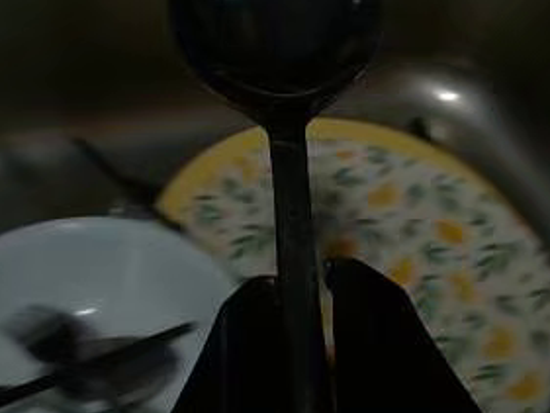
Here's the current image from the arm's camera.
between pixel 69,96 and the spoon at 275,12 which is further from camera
My answer is pixel 69,96.
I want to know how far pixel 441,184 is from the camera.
Its depth is about 442 millimeters.
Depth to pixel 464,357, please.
It's 385 millimeters away.
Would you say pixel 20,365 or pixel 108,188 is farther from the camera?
Pixel 108,188, I'd say.
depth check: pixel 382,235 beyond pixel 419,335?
Yes.
